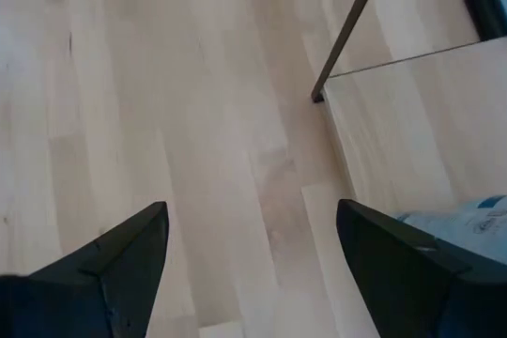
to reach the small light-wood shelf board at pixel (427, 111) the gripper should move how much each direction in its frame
It needs 18.7 cm right, 0.6 cm up and 19.9 cm forward.

